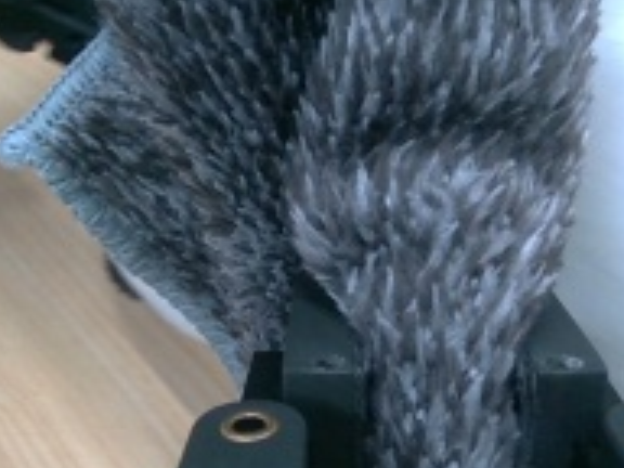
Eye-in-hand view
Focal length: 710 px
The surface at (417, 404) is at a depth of 7.5 cm.
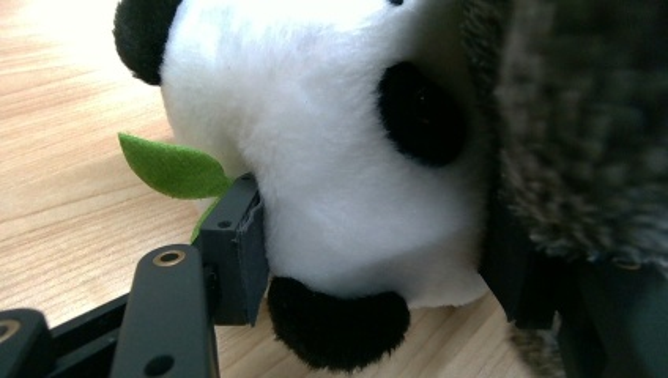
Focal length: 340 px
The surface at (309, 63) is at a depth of 7.6 cm.
